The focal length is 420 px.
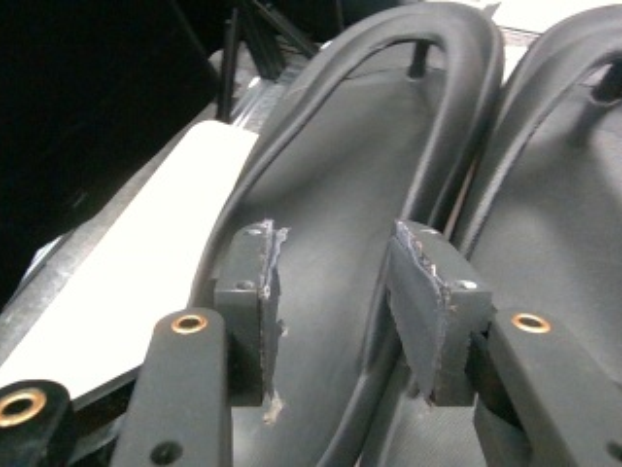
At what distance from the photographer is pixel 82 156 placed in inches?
43.27

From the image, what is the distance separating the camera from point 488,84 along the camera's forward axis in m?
0.185

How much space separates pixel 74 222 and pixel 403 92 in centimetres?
119.0

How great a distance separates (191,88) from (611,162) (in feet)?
4.018

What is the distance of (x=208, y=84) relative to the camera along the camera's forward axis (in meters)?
1.283

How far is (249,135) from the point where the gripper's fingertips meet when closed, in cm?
42.3

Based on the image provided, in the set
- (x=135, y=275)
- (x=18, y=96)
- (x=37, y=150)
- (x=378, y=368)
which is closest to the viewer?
(x=378, y=368)

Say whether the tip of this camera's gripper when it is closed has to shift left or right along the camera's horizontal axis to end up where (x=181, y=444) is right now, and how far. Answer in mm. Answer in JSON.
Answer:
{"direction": "left", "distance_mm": 21}

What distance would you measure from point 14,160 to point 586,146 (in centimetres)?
115.1

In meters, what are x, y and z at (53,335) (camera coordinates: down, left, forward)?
(0.109, 0.274, 0.441)

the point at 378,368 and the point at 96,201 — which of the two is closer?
the point at 378,368

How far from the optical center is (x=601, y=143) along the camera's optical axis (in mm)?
194

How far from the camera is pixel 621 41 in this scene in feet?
0.537

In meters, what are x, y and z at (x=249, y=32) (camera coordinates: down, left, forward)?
(-0.634, 0.193, 1.322)

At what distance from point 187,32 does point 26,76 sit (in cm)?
43.0

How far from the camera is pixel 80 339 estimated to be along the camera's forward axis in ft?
1.408

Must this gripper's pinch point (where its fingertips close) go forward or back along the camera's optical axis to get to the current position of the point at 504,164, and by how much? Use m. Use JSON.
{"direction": "forward", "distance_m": 0.048}

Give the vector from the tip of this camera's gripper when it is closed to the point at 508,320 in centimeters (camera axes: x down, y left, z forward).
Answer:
(0.8, -2.7, -4.2)

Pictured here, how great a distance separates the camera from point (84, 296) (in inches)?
17.89

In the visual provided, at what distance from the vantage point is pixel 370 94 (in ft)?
0.780

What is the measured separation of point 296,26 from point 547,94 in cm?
123.7

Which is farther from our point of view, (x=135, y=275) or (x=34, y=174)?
(x=34, y=174)

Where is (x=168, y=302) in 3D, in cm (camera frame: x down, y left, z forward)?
(7.0, 14.4, 42.2)

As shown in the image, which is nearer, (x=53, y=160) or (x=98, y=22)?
(x=98, y=22)

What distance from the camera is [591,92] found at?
0.202 metres

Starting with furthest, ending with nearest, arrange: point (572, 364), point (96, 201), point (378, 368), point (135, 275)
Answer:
point (96, 201)
point (135, 275)
point (378, 368)
point (572, 364)

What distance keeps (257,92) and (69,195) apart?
67.8cm
